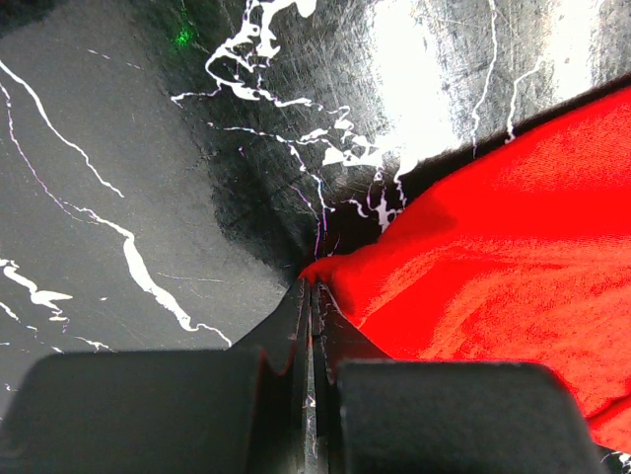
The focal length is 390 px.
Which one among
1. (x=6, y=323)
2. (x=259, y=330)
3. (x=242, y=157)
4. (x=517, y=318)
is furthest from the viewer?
(x=517, y=318)

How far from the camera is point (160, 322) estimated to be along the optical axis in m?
0.153

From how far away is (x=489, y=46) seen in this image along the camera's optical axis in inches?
4.32

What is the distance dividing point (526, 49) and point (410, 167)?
0.154 ft

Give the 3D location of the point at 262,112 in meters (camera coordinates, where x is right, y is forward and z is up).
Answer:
(-0.016, 0.112, 0.038)

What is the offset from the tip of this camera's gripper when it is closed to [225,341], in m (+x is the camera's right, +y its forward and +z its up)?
(-0.037, 0.014, -0.023)

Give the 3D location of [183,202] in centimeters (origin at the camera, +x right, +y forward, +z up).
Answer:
(-4.4, 12.5, 1.2)

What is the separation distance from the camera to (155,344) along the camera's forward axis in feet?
0.522

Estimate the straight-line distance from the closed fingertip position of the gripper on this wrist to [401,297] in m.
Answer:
0.037

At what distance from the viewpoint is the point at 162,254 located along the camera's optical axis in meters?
0.135

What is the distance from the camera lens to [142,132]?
0.365ft

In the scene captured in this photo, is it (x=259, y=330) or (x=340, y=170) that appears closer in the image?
(x=259, y=330)

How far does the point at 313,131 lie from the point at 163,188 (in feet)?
0.166

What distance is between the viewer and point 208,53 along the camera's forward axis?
102 millimetres

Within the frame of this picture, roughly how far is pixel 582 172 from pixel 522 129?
0.091 feet

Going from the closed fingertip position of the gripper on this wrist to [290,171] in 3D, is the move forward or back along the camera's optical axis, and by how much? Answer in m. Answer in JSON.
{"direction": "back", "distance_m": 0.025}

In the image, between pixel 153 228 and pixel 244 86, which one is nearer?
pixel 244 86

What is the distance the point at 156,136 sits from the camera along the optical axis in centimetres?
11.2

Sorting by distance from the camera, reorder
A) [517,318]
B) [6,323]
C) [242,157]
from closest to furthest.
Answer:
1. [242,157]
2. [6,323]
3. [517,318]

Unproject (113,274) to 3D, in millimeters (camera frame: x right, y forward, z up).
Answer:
(-73, 137, -12)

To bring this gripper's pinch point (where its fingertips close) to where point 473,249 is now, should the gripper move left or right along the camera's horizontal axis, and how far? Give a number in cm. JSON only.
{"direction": "right", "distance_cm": 5.7}

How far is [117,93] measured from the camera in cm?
10.5

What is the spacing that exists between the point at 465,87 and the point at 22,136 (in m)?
0.130

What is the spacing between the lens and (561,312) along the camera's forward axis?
0.177 m

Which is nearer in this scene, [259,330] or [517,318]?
[259,330]

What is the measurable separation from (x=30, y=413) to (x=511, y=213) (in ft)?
0.454
